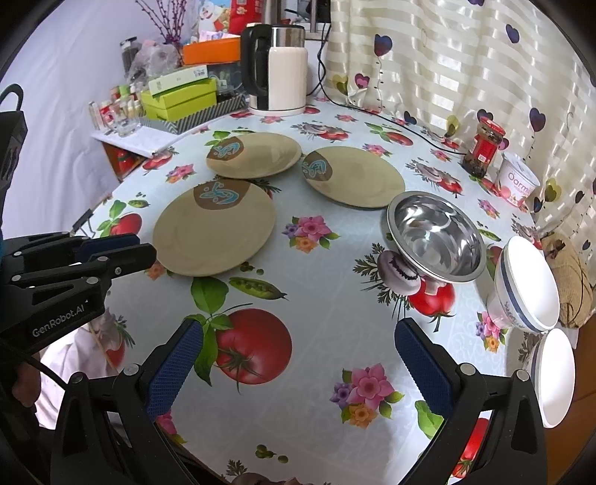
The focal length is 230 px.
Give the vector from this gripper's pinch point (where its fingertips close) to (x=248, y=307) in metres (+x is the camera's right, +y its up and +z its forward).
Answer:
(-0.045, -0.012, 0.071)

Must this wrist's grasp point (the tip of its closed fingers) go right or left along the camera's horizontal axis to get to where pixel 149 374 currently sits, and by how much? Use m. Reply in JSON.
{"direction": "left", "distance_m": 0.053}

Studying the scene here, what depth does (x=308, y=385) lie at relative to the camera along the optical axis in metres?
0.160

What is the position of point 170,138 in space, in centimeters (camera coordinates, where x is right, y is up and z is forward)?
(-29.3, 26.6, 42.3)

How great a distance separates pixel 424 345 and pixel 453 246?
210 mm

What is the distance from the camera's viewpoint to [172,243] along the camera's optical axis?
0.767 ft

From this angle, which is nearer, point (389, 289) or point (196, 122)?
point (389, 289)

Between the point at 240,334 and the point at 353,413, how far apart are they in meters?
0.116

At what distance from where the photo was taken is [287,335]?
7.34 inches

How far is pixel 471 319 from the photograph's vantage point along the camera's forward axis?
190 millimetres

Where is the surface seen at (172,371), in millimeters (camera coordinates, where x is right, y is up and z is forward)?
(-49, -46, 72)

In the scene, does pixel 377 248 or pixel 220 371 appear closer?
pixel 220 371

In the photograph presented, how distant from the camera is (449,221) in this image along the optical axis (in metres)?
0.232

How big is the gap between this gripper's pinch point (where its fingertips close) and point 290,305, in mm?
75

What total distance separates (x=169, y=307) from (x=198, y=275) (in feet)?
0.149

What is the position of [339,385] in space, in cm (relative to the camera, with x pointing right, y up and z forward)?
(3.4, -10.5, 16.1)

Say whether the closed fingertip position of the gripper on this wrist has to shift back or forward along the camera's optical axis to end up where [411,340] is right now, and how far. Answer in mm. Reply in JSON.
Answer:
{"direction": "back", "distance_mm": 41}

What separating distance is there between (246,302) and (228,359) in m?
0.055

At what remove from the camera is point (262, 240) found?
0.755 ft

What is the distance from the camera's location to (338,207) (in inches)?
11.01

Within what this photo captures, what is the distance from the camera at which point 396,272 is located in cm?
22.5

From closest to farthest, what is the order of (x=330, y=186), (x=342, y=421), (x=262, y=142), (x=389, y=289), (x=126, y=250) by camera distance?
1. (x=126, y=250)
2. (x=342, y=421)
3. (x=389, y=289)
4. (x=330, y=186)
5. (x=262, y=142)

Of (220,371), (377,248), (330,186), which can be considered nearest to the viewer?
(220,371)

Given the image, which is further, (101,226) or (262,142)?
(262,142)

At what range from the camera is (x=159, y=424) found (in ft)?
0.418

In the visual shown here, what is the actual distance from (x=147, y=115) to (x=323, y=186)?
27.11 inches

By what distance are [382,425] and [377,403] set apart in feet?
0.071
